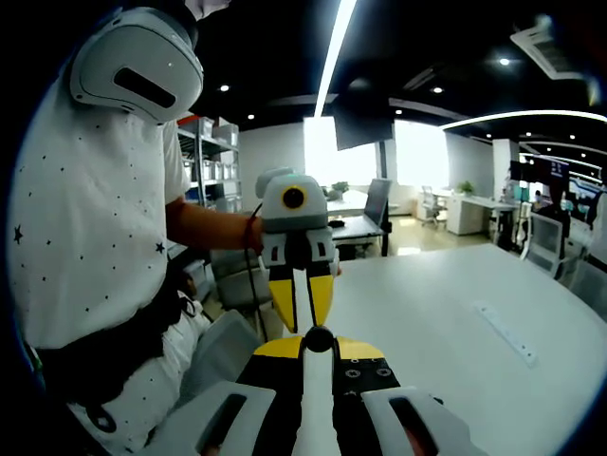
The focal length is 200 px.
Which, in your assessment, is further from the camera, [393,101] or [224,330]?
[393,101]

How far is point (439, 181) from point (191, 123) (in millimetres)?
5401

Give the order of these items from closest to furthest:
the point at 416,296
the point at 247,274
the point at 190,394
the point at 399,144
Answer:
the point at 190,394 < the point at 416,296 < the point at 247,274 < the point at 399,144

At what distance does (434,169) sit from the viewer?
430.9 centimetres

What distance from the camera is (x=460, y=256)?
805 millimetres

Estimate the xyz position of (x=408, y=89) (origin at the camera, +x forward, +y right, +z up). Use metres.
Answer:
(2.841, 1.881, 3.055)

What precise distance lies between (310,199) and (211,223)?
22.6cm

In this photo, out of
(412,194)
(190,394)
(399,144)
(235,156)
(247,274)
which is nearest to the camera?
(190,394)

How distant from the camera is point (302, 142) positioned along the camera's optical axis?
13.698 feet

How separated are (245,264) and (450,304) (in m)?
1.504

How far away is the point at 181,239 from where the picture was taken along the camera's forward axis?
0.353 metres

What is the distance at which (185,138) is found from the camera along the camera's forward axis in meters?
1.563

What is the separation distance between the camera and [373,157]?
13.849 feet

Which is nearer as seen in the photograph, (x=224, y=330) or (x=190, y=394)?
(x=190, y=394)

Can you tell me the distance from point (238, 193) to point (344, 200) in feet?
6.074

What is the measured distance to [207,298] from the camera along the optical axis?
1883mm

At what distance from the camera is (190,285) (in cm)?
162.5

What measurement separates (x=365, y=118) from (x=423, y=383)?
0.991 m

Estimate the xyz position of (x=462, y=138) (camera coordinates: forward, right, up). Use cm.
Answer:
(398.8, 419.5, 295.6)

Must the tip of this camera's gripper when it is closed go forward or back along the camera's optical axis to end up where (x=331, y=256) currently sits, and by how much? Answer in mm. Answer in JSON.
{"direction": "forward", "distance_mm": 92}

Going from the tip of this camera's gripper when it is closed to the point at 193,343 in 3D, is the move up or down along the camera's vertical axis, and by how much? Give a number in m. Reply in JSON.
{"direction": "down", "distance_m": 0.087}

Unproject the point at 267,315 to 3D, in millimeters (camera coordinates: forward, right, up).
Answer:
(1630, -398, -631)

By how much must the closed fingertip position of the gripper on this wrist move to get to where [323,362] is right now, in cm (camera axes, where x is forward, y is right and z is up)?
(26.2, 1.7, -20.0)

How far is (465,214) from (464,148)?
2685mm

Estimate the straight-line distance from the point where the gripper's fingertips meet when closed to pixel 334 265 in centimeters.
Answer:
10.3

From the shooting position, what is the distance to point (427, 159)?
13.962 feet

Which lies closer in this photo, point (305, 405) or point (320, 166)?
point (305, 405)
